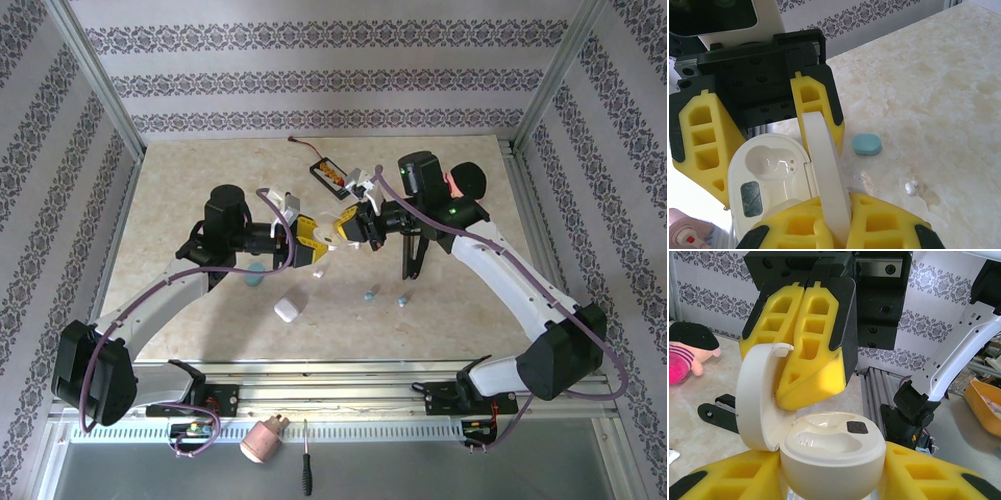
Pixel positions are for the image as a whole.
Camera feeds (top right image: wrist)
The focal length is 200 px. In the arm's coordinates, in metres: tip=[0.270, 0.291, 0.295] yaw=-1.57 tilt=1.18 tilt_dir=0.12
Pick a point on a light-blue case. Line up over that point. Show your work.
Light-blue case: pixel (865, 144)
Spot straight below the gripper: (836, 203)
Offset right in the image ≈ -0.009 m, after correcting for the viewing angle (in raw pixels, the point is right of the landing spot)
Offset up in the image ≈ 0.208 m
Image right, in the arm's axes = (cos(yaw), sin(yaw)) = (cos(-1.57), sin(-1.57)) = (0.001, -1.000)
Image up, in the arm's axes = (-sin(yaw), cos(yaw)) = (1.000, 0.001)
Move = offset right × image right + offset up × image up = -0.009 × (0.001, -1.000) + 0.208 × (1.000, 0.001) = (0.208, 0.009) m
Goal = tip + move = (0.270, 0.291) + (0.208, 0.009) = (0.478, 0.300) m
Distance to move = √(0.208² + 0.009²) = 0.208 m
Already lined up (within 0.02 m)? 0.208 ≥ 0.02, so no
